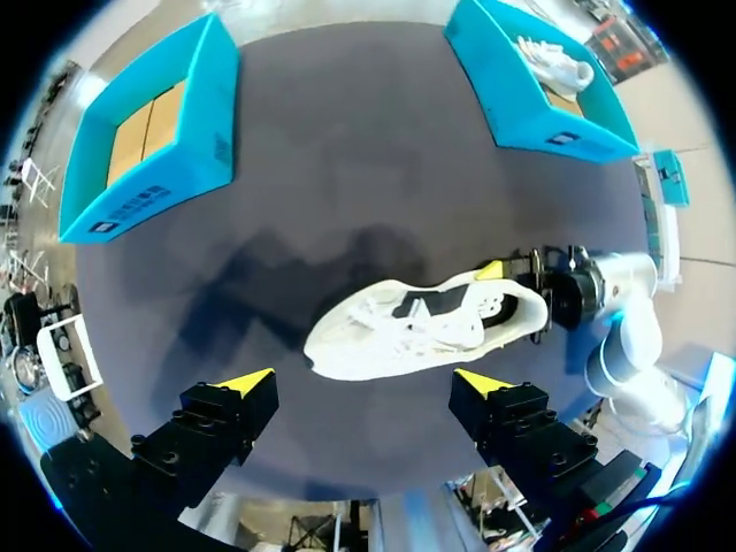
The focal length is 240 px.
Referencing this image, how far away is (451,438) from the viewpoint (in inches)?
14.01

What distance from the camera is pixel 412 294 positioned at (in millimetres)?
282

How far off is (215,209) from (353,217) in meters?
0.204

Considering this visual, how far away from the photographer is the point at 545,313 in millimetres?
211

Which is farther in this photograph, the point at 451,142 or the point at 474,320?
the point at 451,142

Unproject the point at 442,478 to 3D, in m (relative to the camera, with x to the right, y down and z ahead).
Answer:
(0.162, 0.417, 0.370)

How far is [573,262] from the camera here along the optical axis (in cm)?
25.8

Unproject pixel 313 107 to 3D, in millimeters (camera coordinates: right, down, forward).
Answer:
(-77, -258, 287)

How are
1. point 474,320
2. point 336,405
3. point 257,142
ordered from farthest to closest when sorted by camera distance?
point 336,405 → point 257,142 → point 474,320

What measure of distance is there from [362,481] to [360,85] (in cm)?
69.7

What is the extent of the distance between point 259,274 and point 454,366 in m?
0.314

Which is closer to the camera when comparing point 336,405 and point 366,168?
point 366,168

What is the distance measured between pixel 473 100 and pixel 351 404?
1.750 ft

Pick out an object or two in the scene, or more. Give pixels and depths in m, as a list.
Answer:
- shoe (408, 327): 0.250 m

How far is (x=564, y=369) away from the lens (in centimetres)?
35.9

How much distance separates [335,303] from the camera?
1.046 feet

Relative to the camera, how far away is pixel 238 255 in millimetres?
304

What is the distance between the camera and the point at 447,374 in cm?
33.9
